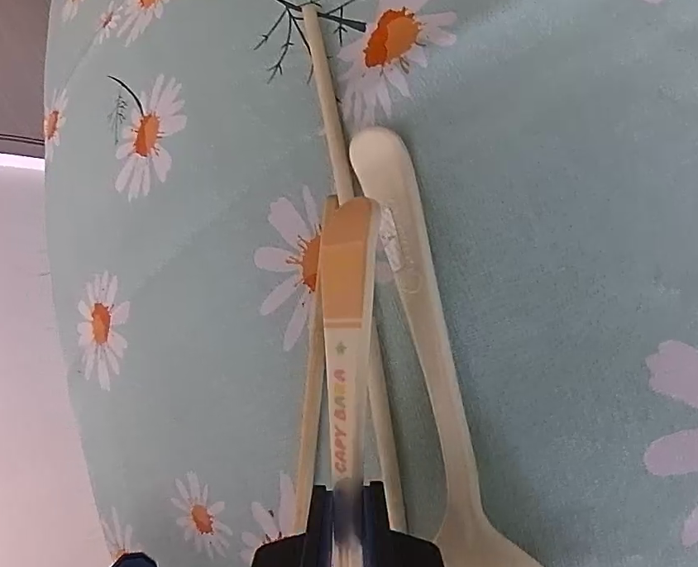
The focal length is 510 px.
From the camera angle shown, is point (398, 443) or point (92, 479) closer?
point (398, 443)

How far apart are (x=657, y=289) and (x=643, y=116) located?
4.2 centimetres

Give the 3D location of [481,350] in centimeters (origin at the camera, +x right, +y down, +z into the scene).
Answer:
(3.3, 1.6, 12.4)

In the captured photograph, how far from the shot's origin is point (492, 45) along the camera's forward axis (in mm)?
127

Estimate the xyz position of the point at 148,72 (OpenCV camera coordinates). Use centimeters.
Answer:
(-10.1, -11.3, 23.3)

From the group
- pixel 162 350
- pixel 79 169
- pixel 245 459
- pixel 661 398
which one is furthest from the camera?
pixel 79 169

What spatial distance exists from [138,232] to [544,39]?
185 mm

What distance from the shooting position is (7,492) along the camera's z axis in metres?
1.00

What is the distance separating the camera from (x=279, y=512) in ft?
0.52

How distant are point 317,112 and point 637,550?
15.7 cm

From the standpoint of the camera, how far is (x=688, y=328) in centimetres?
9.4

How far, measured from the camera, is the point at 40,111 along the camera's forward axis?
1265 mm

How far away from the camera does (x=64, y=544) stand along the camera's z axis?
1.06m

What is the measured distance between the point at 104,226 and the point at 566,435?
23.4cm

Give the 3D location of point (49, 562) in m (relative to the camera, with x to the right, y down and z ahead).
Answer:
(-0.788, 0.685, 0.998)

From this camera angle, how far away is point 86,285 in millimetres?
253

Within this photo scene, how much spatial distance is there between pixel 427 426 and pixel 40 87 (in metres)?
1.52

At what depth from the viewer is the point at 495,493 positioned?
4.60 inches

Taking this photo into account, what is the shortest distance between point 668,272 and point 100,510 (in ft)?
0.94

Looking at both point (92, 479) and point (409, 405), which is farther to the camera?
point (92, 479)

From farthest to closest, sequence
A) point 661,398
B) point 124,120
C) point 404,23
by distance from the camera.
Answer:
point 124,120 > point 404,23 > point 661,398

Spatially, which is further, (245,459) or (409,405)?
(245,459)

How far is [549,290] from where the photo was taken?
0.12m
